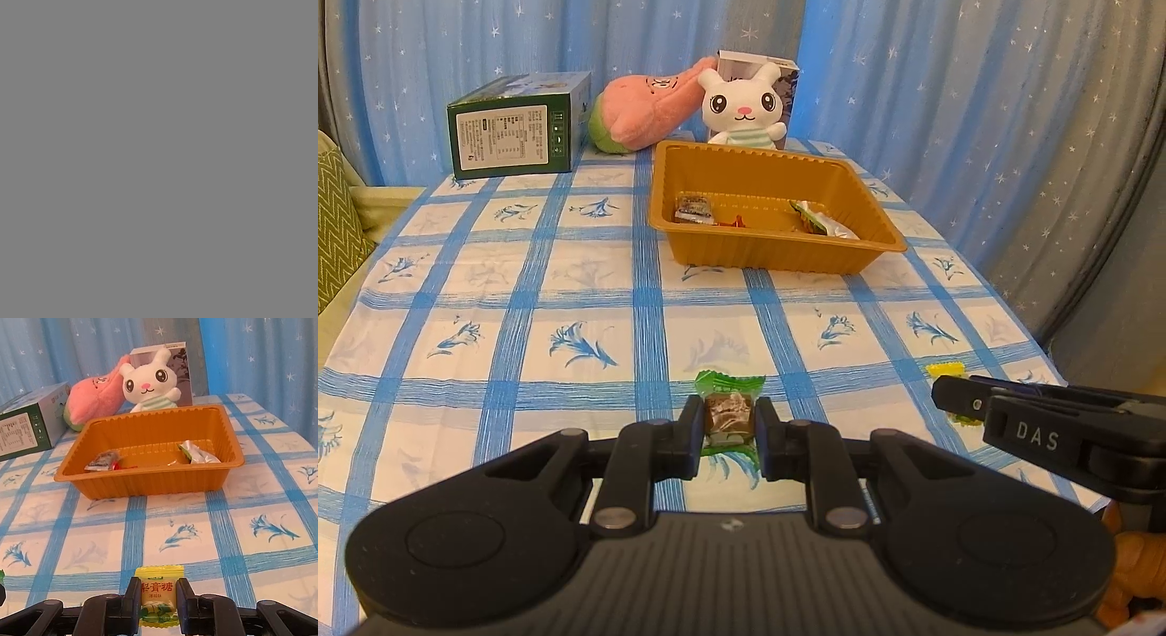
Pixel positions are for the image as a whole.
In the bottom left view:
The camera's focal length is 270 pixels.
| d(the yellow-wrapped candy @ (159, 601), the surface at (29, 358)) | 103 cm |
| range to the yellow-wrapped candy @ (159, 601) | 12 cm |
| deeper object, the surface at (111, 377) vs the surface at (214, 447) | the surface at (111, 377) |
| the surface at (9, 584) observed depth | 30 cm |
| the surface at (190, 364) distance from lens | 79 cm |
